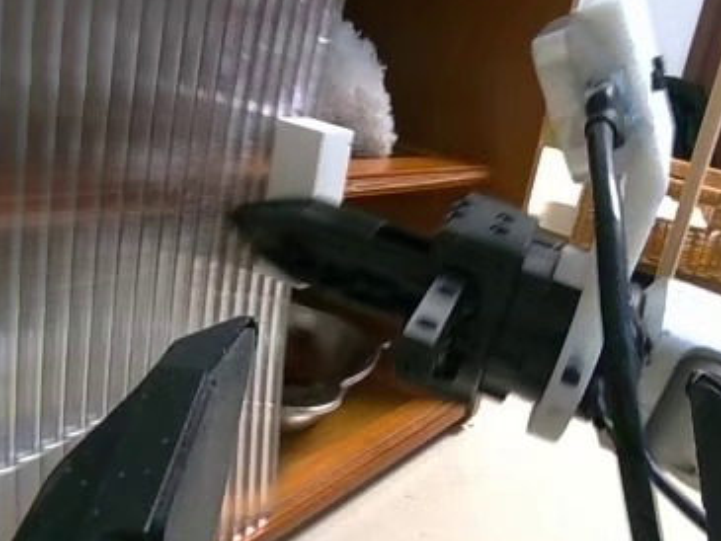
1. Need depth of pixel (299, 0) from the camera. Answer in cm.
24.8 cm
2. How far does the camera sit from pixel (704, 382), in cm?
10.6 cm
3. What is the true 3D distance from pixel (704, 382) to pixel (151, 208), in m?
0.167 m
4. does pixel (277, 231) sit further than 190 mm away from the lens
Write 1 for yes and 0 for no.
1
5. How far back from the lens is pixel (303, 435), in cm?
43.0 cm
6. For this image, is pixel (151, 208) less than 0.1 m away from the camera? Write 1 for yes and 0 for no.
0
